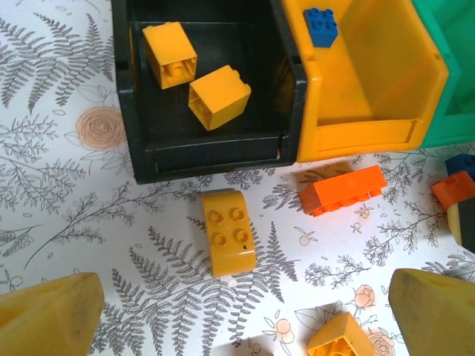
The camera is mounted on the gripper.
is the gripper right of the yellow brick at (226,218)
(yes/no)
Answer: Yes
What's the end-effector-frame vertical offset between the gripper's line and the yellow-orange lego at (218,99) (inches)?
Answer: up 1.1
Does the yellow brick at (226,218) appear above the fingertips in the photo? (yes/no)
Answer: Yes
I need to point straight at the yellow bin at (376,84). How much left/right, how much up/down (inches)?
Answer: right 5.2, up 1.2
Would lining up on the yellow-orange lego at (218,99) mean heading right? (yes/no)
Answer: No
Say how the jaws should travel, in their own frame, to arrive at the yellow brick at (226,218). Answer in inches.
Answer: left 0.5, down 1.8, forward 4.2
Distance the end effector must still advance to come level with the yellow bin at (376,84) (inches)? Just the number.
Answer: 9.0
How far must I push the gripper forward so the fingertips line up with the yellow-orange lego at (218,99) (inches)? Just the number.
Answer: 6.3
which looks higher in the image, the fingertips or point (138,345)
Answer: The fingertips
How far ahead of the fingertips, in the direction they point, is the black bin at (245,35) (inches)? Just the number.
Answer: 9.4
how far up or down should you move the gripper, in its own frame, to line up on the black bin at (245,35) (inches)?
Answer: up 3.0
